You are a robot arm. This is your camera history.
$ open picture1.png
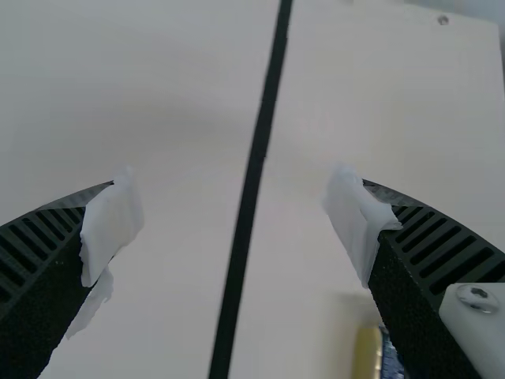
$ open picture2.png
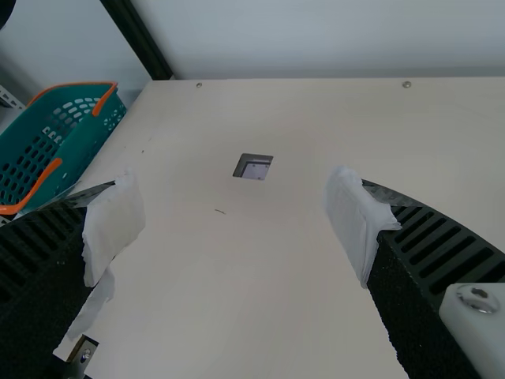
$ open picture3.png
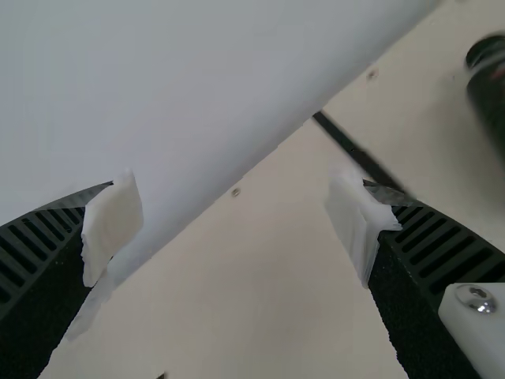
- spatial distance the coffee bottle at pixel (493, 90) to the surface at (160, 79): 36.7 centimetres
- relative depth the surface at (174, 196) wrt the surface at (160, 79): 11.9 centimetres
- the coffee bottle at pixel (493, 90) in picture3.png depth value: 24.4 centimetres
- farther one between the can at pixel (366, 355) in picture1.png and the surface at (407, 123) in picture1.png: the surface at (407, 123) in picture1.png
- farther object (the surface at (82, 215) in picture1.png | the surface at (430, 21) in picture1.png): the surface at (430, 21) in picture1.png
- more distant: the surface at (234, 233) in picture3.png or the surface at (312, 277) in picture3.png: the surface at (234, 233) in picture3.png
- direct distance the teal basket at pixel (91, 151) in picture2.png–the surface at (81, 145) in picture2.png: 2.7 centimetres
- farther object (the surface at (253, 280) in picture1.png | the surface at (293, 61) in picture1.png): the surface at (293, 61) in picture1.png
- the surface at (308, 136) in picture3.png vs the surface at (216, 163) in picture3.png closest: the surface at (308, 136) in picture3.png
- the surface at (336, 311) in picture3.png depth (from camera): 29.9 centimetres
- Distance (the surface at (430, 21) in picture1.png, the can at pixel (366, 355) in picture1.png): 44.3 centimetres
